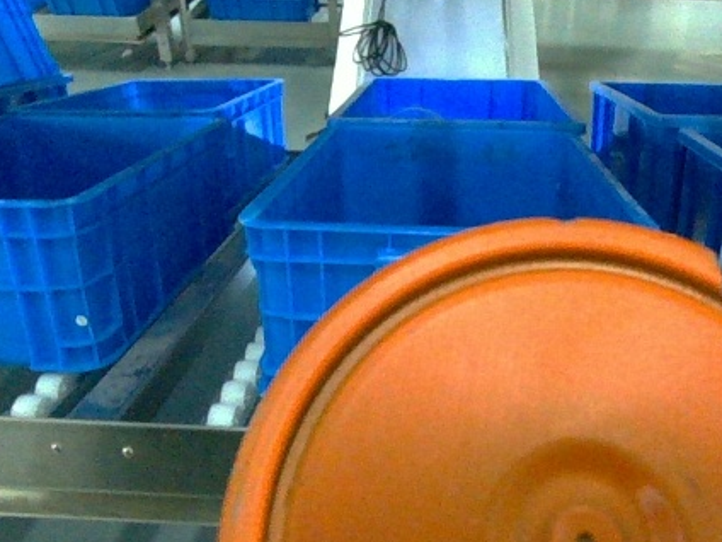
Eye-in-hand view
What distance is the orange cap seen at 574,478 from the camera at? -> About 13.8 cm
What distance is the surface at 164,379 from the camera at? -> About 62.6 cm
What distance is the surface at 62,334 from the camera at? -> About 62.7 cm
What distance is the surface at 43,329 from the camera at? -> About 62.9 cm
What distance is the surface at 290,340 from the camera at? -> About 56.7 cm
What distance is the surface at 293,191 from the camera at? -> About 65.9 cm
